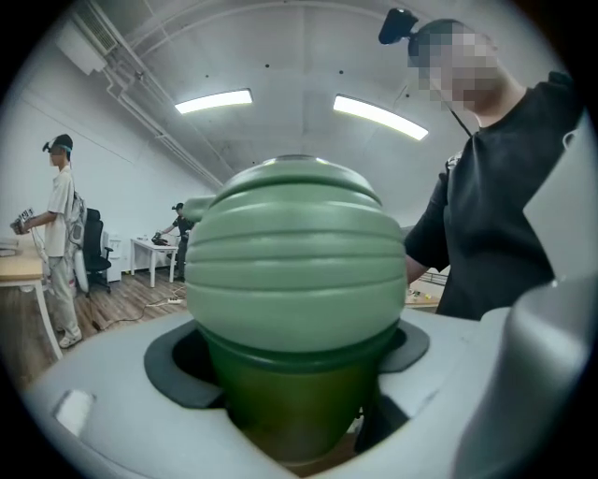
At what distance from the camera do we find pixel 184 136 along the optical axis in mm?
2461

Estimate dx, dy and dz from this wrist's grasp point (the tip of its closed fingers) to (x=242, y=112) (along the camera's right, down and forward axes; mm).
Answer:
(-1128, -2641, 2149)

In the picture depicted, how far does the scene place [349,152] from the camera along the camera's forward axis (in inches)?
124.41

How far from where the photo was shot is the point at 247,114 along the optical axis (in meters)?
2.323

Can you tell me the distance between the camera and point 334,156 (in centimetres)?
345.6

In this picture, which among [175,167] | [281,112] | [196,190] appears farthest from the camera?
[196,190]

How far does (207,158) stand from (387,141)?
15.836 ft

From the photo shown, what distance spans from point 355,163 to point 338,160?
477mm

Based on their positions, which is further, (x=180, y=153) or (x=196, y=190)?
(x=196, y=190)

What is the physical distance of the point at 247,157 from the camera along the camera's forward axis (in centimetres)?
405.2

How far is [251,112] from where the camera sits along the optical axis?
2.274m

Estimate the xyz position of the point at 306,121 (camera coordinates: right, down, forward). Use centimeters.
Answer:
(21.6, -238.5, 241.7)

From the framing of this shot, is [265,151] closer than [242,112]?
No

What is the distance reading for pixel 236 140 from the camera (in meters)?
3.229

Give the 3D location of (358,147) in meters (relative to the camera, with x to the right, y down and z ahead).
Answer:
(1.473, -2.139, 2.872)

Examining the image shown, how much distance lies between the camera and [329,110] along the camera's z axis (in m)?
2.057

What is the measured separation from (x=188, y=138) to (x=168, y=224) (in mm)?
2219

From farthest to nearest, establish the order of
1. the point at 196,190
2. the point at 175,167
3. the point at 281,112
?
1. the point at 196,190
2. the point at 175,167
3. the point at 281,112

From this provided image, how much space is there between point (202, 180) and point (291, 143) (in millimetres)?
2937

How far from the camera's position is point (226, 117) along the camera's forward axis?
237.3cm

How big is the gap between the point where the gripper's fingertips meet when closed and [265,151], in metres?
4.441

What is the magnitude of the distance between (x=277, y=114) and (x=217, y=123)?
5.012 ft

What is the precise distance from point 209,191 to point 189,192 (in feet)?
3.125

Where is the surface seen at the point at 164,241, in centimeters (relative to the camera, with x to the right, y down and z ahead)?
(-272.2, 9.9, 229.6)
